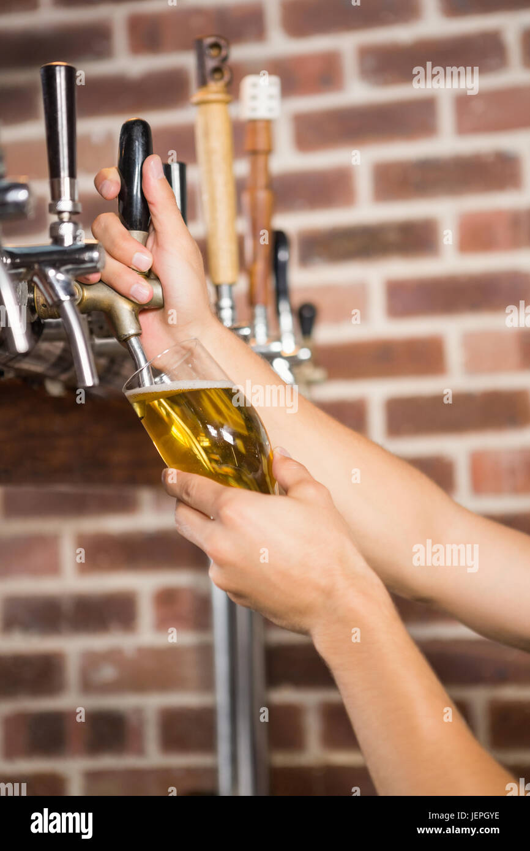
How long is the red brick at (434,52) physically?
approx. 0.2m
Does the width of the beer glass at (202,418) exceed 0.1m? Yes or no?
no
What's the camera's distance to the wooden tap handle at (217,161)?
approx. 1.2m
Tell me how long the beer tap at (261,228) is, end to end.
approx. 0.3m
